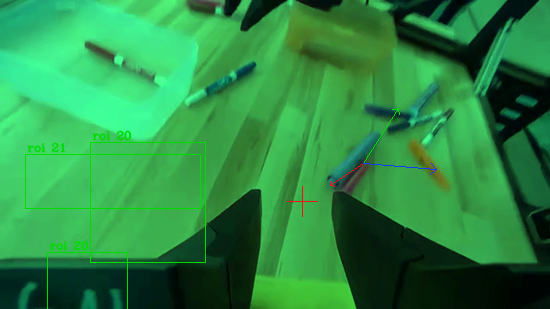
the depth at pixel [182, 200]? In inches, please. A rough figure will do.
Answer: 11
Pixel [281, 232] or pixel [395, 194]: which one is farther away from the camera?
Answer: pixel [395, 194]
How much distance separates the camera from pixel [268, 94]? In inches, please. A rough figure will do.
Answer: 16
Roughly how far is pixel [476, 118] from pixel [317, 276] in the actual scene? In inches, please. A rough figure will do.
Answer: 18
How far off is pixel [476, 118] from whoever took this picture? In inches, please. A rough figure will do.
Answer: 20
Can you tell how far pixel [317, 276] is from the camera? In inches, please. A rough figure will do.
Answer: 11
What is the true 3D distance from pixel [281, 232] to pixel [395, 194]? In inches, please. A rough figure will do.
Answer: 6
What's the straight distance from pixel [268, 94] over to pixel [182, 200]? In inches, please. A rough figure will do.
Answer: 8
